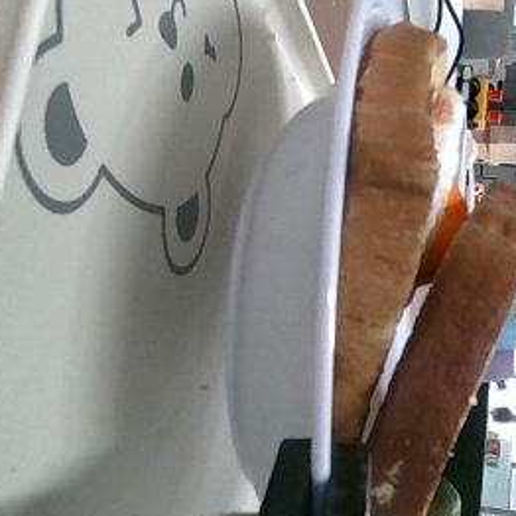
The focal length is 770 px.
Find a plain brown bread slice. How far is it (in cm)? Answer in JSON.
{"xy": [467, 308], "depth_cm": 16.1}
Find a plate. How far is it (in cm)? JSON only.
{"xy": [282, 288], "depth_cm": 15.9}
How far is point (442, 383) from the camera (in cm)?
16.3
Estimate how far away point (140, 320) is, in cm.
19.6
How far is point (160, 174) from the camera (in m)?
0.201
